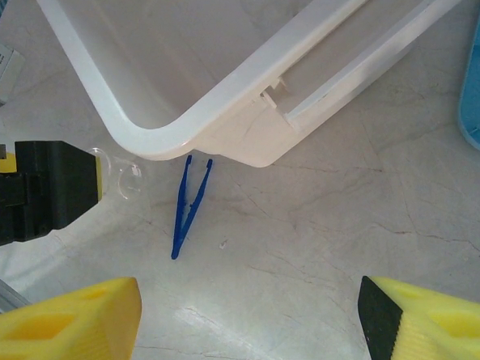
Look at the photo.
In the camera image, is the blue tweezers near (180,230) up or down from the translucent white plastic bin near (180,77)?
down

In the camera image, which side of the blue tweezers near (180,230) is the hand on: right or left?
right

Would the gripper be moving toward the translucent white plastic bin near (180,77) if it traveled left?
yes

